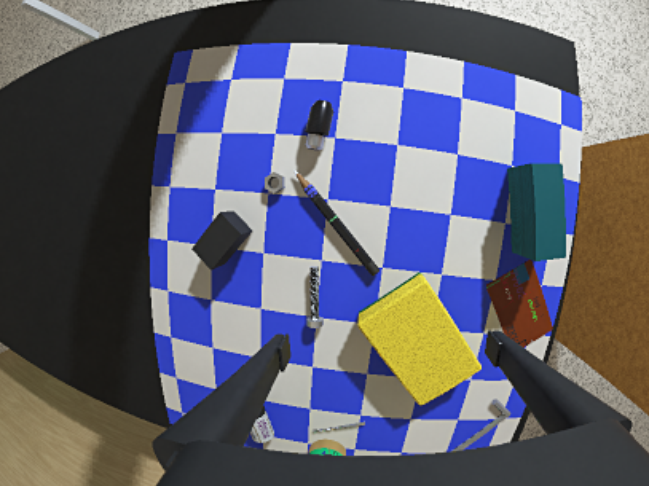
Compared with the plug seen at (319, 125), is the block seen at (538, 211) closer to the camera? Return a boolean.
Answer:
True
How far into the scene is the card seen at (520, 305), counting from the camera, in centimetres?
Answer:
25.7 centimetres
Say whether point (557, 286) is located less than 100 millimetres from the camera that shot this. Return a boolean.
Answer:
False
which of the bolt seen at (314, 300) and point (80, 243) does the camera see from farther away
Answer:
Point (80, 243)
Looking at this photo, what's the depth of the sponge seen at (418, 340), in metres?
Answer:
0.244 metres
